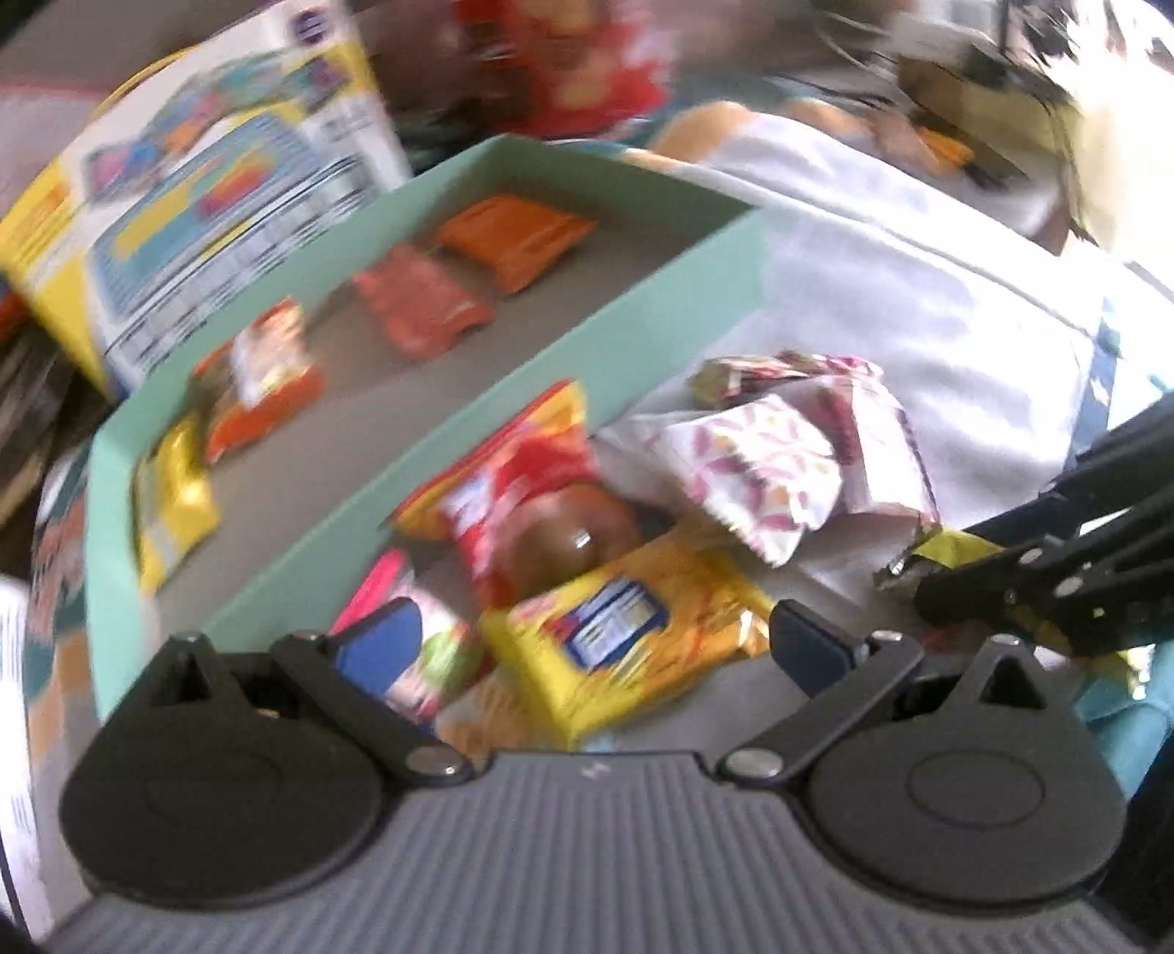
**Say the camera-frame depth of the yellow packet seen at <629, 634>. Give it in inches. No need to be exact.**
6 in

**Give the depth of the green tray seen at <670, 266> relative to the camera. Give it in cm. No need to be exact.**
21 cm

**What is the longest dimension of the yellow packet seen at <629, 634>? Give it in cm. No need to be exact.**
8 cm

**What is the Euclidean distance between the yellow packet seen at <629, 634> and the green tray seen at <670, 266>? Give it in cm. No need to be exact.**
14 cm

